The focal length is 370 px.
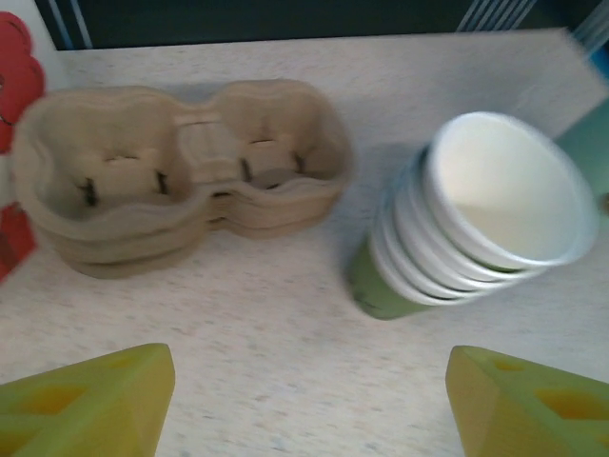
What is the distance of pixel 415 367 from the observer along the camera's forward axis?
0.313m

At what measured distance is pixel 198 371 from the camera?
0.910 feet

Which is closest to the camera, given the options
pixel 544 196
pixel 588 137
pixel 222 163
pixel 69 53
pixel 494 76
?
pixel 544 196

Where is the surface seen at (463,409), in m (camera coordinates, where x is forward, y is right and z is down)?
(0.085, 0.037, 0.042)

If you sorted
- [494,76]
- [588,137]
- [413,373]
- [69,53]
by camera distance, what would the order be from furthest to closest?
[494,76] → [69,53] → [588,137] → [413,373]

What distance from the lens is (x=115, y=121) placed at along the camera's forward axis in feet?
0.812

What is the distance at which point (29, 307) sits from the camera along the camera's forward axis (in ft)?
0.893

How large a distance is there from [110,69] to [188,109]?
203 millimetres

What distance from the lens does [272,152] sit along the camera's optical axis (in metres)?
0.304

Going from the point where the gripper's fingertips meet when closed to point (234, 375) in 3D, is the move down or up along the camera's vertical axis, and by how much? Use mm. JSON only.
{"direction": "down", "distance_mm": 78}

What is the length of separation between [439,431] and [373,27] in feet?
1.567

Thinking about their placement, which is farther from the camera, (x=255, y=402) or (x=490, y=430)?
(x=255, y=402)

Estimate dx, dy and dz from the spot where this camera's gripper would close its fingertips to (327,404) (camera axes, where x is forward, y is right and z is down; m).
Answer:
(0.193, 0.017, 0.102)

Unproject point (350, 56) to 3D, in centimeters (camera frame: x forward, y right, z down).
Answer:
(47.9, 6.0, -22.2)

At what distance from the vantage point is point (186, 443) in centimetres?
25.6

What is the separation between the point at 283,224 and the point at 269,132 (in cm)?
8.3

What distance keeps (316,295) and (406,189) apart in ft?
0.507

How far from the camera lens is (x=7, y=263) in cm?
25.5

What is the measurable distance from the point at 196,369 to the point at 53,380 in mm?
223

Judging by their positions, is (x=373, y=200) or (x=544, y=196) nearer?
(x=544, y=196)

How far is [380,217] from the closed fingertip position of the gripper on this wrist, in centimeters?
15.3

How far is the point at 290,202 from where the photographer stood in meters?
0.246

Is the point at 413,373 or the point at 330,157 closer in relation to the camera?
the point at 330,157

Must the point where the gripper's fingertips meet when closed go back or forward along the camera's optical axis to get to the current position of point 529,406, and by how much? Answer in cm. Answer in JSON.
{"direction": "back", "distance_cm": 3.1}

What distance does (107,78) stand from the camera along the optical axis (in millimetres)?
382

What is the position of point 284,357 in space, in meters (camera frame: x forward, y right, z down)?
(0.295, -0.016, 0.103)

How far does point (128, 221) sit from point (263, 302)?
0.138 m
